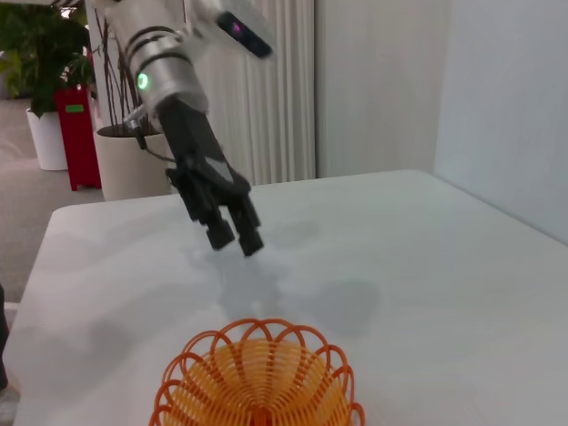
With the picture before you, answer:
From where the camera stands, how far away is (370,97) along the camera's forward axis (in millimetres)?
1304

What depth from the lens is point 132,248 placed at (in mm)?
665

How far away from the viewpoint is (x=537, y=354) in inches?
17.23

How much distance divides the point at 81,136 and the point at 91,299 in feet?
9.155

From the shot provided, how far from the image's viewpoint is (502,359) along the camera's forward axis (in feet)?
1.425

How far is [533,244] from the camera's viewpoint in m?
0.631

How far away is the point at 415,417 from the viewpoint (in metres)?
0.378

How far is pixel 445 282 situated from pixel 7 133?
4.870 m

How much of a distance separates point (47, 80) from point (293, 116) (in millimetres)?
1954

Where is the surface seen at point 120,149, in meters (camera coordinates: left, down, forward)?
(0.677, -0.263, 2.301)

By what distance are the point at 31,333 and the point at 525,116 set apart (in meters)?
0.591

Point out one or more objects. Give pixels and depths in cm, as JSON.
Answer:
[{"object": "basket", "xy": [257, 380], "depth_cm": 40.4}]

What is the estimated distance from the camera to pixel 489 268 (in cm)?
57.9

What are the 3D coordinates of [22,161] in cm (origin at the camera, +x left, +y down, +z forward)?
(181.1, -35.6, 386.5)

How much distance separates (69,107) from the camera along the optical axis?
3.069 meters

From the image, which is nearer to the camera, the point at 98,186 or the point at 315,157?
the point at 315,157

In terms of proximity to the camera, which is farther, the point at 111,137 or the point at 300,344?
the point at 111,137

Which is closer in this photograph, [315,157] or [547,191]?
[547,191]
